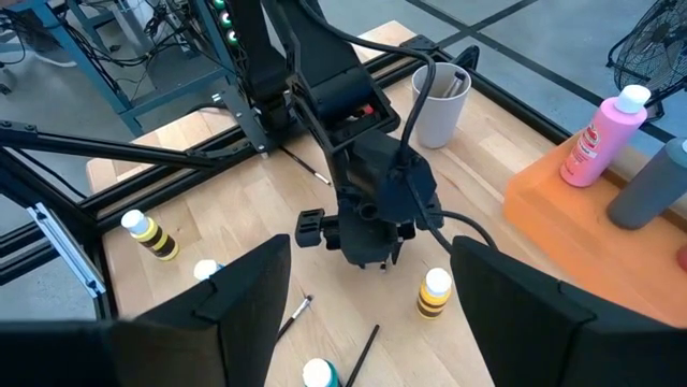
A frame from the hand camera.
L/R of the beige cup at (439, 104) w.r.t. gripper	Right.
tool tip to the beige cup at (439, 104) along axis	42.3 cm.
